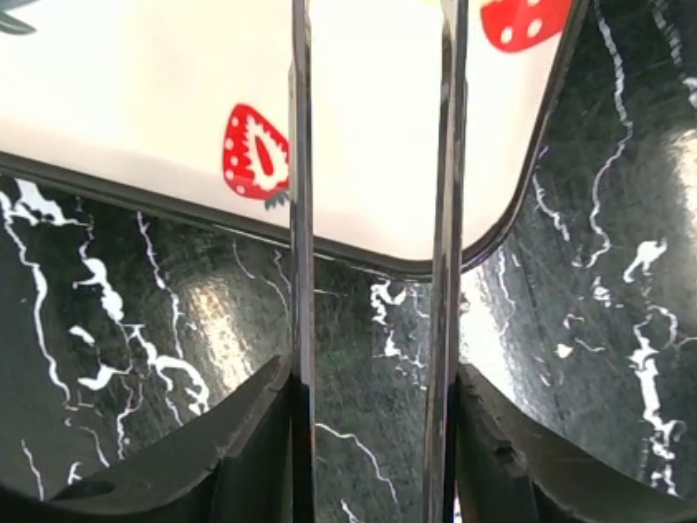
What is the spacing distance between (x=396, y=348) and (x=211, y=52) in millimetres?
144

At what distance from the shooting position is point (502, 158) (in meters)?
0.257

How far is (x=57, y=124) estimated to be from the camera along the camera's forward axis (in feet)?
0.879

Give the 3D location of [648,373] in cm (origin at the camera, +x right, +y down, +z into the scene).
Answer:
(13.5, 5.0, 28.0)

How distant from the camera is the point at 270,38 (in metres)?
0.263

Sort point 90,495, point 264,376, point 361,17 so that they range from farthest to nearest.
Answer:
point 361,17 → point 264,376 → point 90,495

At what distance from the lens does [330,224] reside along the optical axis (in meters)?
0.265

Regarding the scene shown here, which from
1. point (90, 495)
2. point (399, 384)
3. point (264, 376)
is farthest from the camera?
point (399, 384)

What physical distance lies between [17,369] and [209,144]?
132mm

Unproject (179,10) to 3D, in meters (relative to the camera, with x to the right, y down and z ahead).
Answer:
(-0.066, -0.099, 0.263)

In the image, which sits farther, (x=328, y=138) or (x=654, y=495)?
(x=328, y=138)

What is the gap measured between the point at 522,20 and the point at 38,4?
190 mm

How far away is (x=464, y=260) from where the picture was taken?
0.852ft

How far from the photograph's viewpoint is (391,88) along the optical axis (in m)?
0.263

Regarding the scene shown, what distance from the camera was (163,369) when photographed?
28.6 centimetres

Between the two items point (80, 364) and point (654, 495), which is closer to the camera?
point (654, 495)

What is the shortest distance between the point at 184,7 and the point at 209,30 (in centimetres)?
1.3

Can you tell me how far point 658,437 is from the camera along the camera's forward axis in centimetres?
28.3

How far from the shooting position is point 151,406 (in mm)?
288

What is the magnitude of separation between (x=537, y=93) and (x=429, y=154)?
4.8 cm

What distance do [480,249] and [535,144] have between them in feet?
0.150

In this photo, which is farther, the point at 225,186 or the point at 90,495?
the point at 225,186

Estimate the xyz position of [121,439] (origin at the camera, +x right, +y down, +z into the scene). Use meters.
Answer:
(-0.101, 0.080, 0.291)
